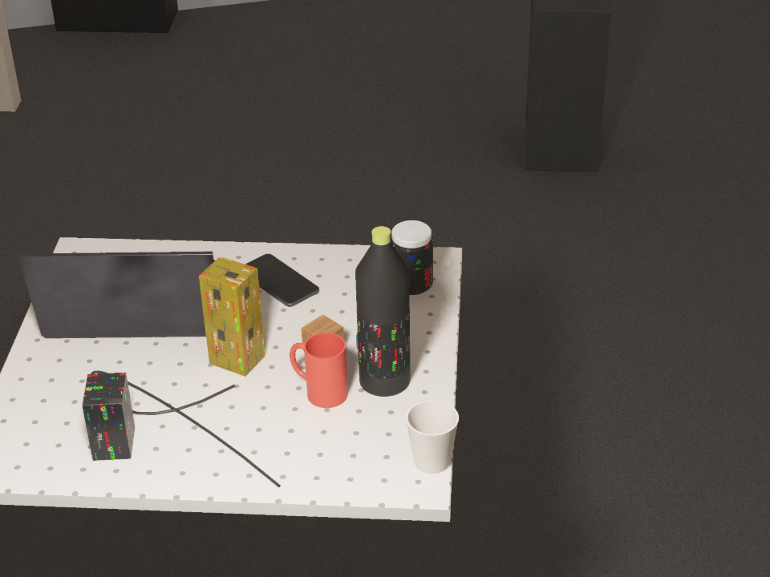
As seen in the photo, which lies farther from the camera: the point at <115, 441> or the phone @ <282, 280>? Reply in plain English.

Of the point at <115, 441> and the phone @ <282, 280>, the one farther from the camera is the phone @ <282, 280>.

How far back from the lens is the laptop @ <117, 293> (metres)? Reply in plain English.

The camera depth at the laptop @ <117, 293> is 2.49 meters.

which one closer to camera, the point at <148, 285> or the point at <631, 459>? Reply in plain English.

For the point at <148, 285> versus the point at <631, 459>, closer to the camera is the point at <148, 285>.

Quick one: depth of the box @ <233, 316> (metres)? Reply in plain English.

Measured from the camera, the box @ <233, 316> is 2.41 meters away.

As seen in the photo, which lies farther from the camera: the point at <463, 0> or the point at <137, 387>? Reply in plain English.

Comparing the point at <137, 387> and the point at <463, 0>, the more distant object is the point at <463, 0>.

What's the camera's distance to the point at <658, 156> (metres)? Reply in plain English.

Relative to the camera, the point at <658, 156> sits at a depth of 4.66 meters.

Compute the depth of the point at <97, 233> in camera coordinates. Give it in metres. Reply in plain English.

The point at <97, 233> sits 4.37 meters from the camera.

